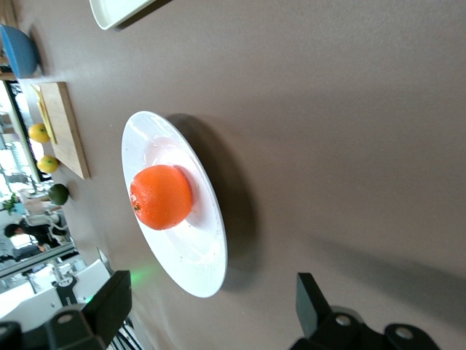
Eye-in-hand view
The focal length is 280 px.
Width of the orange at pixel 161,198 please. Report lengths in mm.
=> 66 mm
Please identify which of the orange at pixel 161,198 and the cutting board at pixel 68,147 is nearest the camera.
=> the orange
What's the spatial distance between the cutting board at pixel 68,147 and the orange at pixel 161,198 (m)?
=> 0.578 m
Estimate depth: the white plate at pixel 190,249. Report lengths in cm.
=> 36.2 cm
